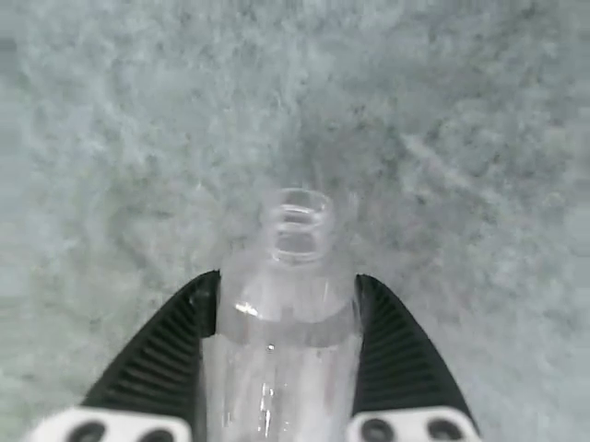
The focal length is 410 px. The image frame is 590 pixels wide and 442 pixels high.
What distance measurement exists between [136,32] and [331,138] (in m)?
0.067

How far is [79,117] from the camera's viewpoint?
136mm

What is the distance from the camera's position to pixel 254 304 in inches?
5.39

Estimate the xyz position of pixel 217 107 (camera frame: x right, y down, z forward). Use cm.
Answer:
(-2.8, -3.7, 13.4)

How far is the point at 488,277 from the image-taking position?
16.0 cm

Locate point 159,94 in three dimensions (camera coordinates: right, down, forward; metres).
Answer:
(-0.046, -0.041, 0.133)

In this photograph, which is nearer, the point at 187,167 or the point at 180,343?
the point at 180,343

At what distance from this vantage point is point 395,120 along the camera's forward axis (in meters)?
0.135

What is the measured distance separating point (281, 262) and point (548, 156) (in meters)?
0.096

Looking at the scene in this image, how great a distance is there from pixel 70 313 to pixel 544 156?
18.7 centimetres

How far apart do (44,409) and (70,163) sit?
123 mm

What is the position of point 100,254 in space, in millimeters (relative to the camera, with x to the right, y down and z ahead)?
(-76, 12, 157)

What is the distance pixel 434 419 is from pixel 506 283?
0.330 ft

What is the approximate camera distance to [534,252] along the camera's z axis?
0.509 ft

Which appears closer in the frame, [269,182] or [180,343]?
[180,343]

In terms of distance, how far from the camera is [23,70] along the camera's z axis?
0.131 m

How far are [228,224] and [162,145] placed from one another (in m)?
0.035

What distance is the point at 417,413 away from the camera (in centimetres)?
8.0

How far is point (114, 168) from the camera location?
0.143 metres

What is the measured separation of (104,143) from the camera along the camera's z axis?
0.139m

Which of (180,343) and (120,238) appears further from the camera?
(120,238)
